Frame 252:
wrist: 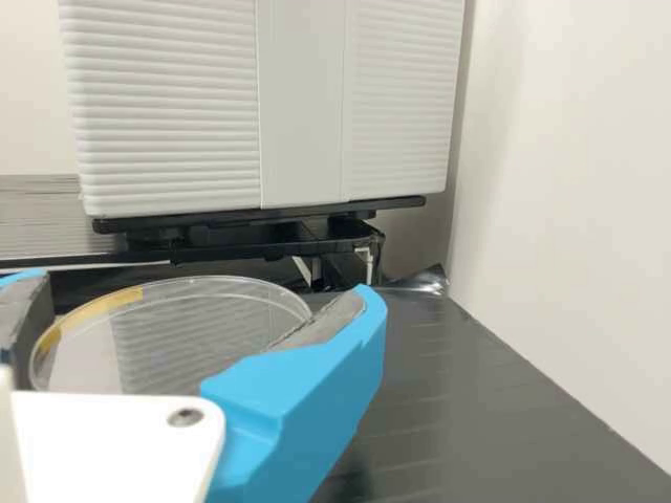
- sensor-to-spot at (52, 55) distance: 90 cm
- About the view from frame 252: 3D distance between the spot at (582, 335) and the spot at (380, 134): 25 cm
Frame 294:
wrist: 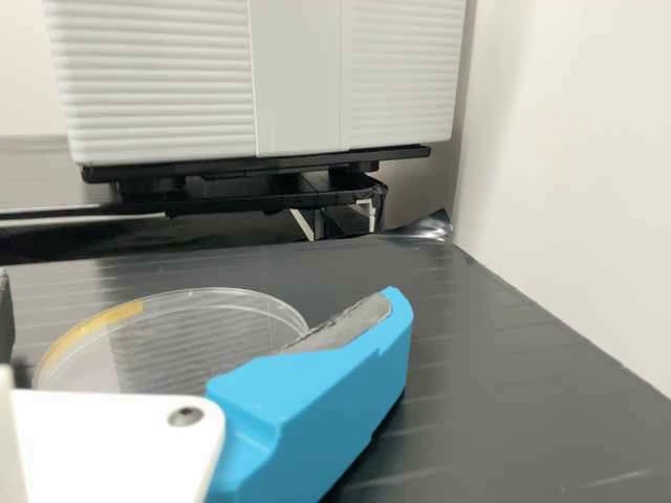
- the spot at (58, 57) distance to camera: 31 cm
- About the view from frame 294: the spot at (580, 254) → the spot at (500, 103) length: 16 cm
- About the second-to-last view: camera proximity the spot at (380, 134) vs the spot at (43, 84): the spot at (380, 134)
